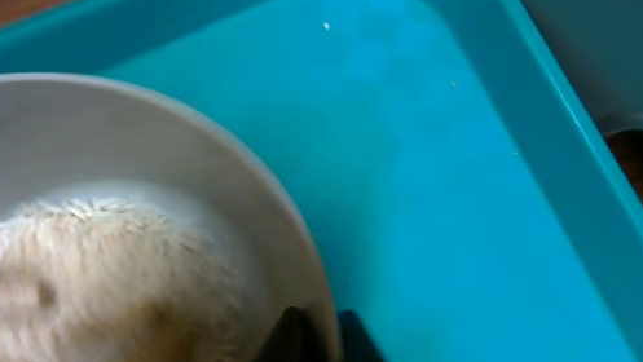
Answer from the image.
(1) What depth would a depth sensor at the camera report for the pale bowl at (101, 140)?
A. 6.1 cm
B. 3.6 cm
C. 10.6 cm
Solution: C.
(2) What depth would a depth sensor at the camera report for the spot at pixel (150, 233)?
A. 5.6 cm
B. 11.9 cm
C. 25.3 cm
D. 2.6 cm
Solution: B.
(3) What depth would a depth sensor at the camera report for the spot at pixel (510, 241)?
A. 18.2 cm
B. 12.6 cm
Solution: B.
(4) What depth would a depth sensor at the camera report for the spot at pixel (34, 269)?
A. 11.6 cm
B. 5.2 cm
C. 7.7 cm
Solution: A.
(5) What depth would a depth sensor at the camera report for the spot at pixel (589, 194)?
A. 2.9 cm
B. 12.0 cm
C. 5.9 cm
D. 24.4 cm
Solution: B.
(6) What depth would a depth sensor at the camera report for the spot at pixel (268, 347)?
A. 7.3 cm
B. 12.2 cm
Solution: A.
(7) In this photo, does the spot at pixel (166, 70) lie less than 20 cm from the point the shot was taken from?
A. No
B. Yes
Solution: B.
